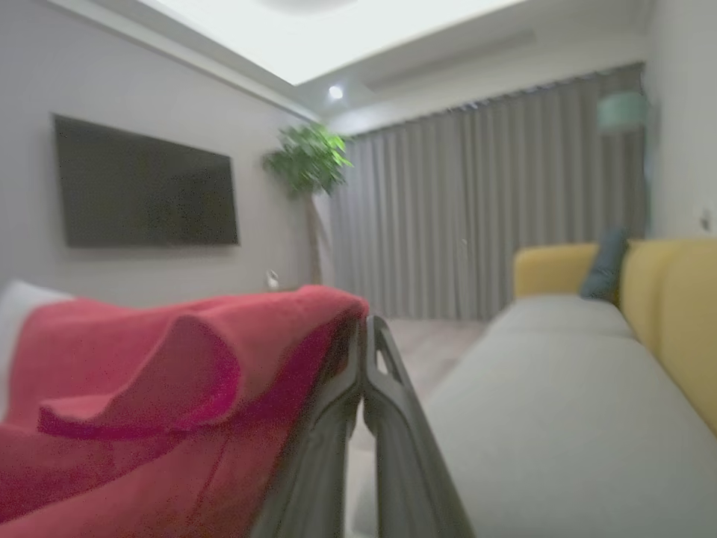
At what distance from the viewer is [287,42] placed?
3080 millimetres

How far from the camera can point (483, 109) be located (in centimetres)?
359.3

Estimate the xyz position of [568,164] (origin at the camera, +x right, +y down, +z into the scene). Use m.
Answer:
(1.838, -0.916, 3.271)

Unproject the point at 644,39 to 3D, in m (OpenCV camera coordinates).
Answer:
(2.266, -1.820, 2.951)

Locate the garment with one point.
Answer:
[141, 388]

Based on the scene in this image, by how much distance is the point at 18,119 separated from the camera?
196.9 centimetres

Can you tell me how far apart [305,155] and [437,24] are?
149.7cm

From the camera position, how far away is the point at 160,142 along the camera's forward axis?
2.62m

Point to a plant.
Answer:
(309,160)

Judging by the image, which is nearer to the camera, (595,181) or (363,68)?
(595,181)

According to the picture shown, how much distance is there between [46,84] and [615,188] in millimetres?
4080

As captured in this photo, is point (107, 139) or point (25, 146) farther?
point (107, 139)

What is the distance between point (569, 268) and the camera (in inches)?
94.14

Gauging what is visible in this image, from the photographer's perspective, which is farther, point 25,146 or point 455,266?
point 455,266

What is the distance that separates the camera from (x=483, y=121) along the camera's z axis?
3.60 m

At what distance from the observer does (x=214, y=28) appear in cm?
284.1

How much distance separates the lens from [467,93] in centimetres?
359.3

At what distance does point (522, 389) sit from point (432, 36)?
10.328ft

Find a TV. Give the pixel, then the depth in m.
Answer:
(141, 187), 2.464 m

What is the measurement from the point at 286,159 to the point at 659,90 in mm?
2961
